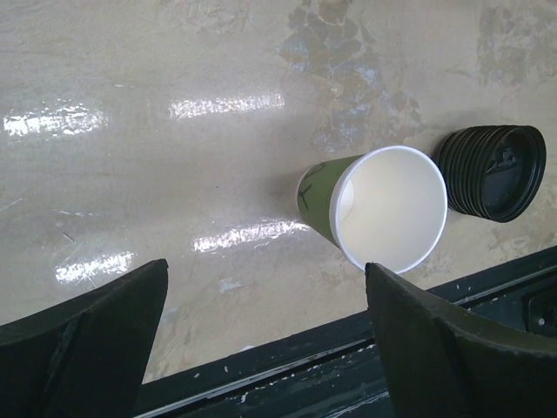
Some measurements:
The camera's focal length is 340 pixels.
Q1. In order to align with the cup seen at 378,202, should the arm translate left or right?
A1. Looks like right.

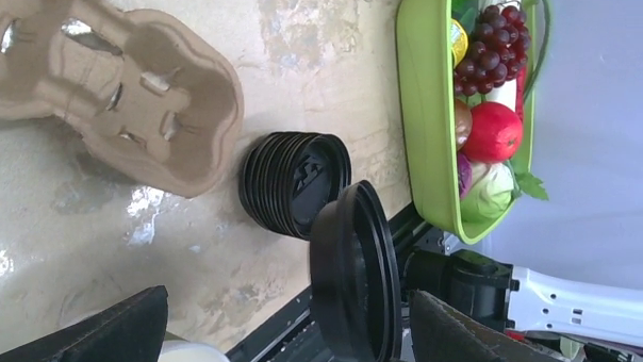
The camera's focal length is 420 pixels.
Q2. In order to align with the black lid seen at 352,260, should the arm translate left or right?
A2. Looks like right.

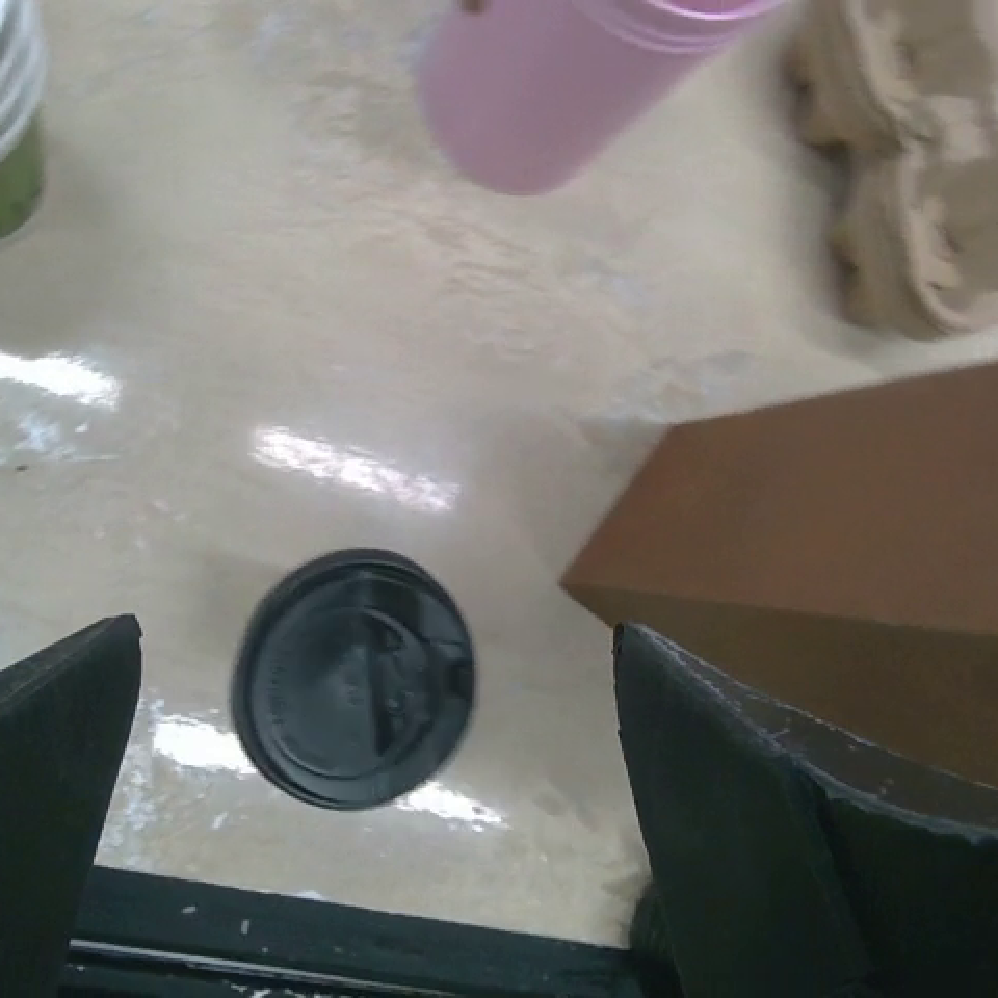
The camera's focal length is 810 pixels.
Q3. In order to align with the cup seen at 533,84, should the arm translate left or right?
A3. Looks like right.

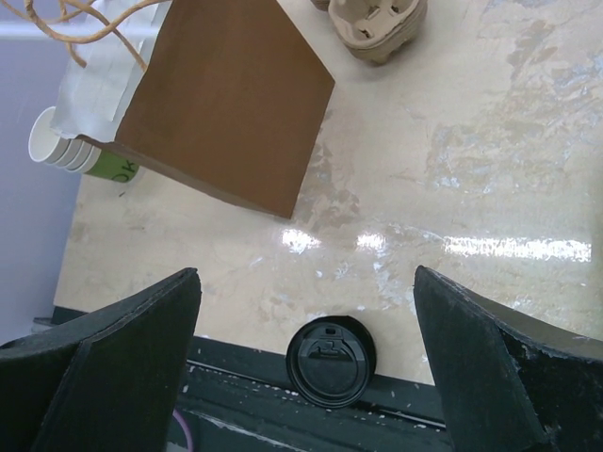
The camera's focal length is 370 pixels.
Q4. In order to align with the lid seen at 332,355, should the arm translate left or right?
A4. Looks like right.

